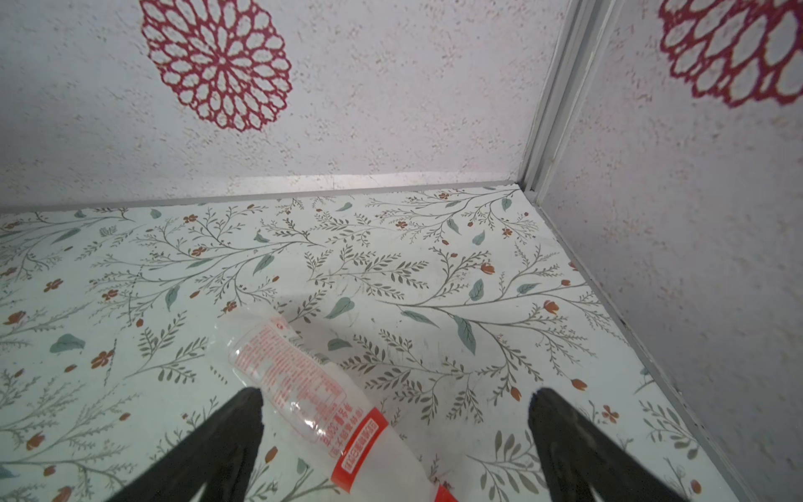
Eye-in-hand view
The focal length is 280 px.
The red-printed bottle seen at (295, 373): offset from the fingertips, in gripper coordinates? Go 7.2 centimeters left, 7.3 centimeters down and 7.4 centimeters forward.
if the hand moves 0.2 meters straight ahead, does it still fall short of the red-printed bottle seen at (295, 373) No.
